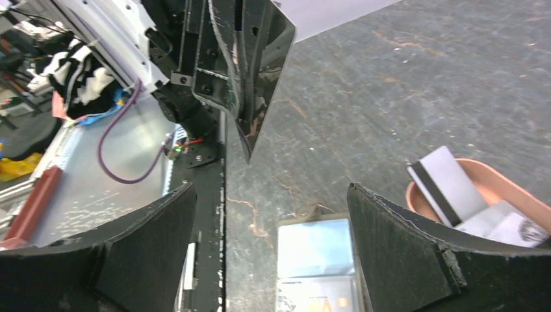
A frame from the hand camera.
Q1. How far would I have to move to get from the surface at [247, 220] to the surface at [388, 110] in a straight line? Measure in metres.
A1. about 0.294 metres

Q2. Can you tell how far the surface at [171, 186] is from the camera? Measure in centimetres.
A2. about 53.6 centimetres

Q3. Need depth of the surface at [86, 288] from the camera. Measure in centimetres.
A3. about 6.2 centimetres

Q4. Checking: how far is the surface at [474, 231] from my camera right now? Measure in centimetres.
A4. about 30.2 centimetres

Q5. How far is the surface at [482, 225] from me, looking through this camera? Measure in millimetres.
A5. about 303 millimetres

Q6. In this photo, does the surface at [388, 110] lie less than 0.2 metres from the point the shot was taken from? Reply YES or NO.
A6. NO

